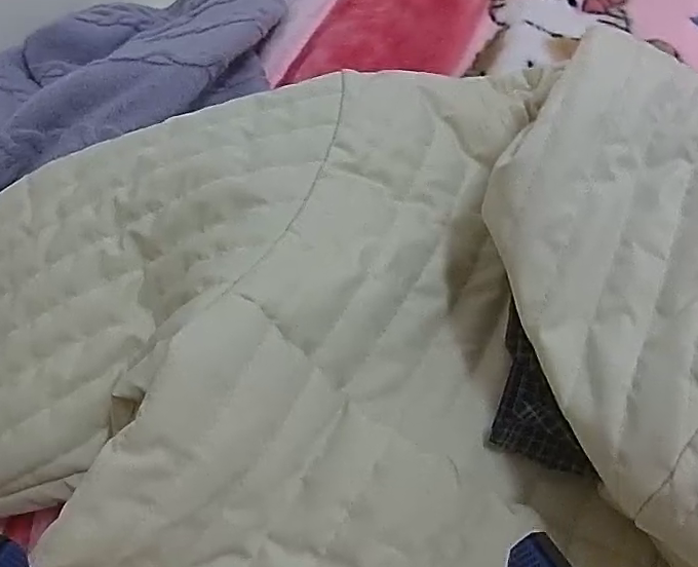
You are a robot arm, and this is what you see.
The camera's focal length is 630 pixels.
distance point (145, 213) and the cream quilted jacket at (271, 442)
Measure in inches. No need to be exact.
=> Somewhere around 6 inches.
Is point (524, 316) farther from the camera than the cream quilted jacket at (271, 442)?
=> Yep
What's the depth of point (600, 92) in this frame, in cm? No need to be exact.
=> Point (600, 92) sits about 28 centimeters away.
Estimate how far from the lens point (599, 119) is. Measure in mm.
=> About 270 millimeters from the camera.
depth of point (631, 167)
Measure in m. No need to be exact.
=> 0.26 meters or so.
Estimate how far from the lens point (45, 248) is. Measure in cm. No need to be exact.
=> Point (45, 248) sits about 30 centimeters away.
